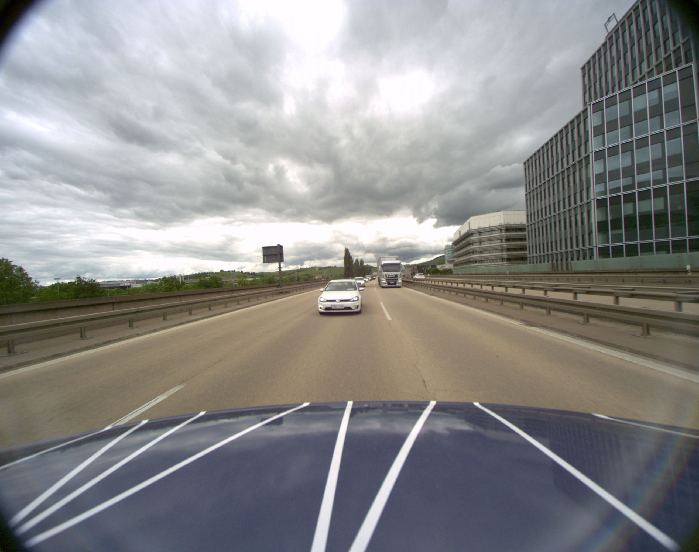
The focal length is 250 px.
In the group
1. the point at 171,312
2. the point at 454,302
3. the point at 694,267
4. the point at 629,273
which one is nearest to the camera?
the point at 171,312

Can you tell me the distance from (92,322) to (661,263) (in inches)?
1237

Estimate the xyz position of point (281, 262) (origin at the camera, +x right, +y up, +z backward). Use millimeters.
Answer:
(-6624, 1534, -23572)

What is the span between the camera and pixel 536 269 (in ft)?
101

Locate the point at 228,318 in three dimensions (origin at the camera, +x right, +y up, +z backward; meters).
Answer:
(-5.37, -1.74, -10.73)

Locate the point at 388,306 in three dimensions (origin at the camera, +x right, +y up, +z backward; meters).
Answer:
(2.00, -1.49, -13.15)

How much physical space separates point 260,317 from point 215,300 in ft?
15.9

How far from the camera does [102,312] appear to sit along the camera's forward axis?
7.96m

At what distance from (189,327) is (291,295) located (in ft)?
43.2

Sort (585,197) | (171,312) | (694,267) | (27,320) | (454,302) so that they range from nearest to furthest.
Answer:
1. (27,320)
2. (171,312)
3. (454,302)
4. (694,267)
5. (585,197)

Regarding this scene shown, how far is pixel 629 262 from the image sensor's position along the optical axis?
779 inches

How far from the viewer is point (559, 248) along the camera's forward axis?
53607mm

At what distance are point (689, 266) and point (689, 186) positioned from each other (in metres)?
36.9

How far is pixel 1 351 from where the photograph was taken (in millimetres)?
5756

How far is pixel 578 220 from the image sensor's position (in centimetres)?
4856

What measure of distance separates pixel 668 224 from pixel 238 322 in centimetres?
6105

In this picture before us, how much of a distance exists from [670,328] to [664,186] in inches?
2221

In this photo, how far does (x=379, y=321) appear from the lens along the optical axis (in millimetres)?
9141

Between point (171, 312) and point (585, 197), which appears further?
point (585, 197)

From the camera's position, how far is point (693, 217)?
3623 centimetres

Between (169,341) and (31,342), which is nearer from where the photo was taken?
(31,342)

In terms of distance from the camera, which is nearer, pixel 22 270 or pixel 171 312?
pixel 171 312

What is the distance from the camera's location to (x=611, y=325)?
530 cm
